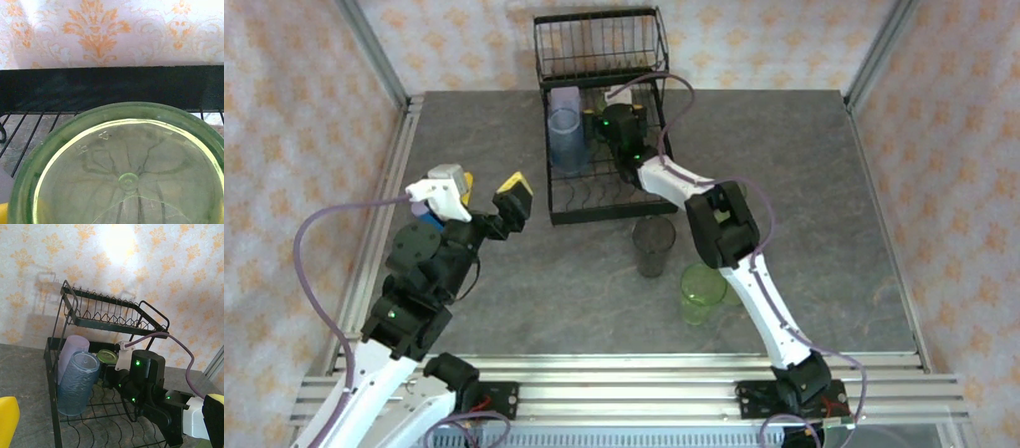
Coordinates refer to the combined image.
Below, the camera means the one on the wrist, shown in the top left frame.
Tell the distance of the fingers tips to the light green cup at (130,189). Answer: roughly 0.024 metres
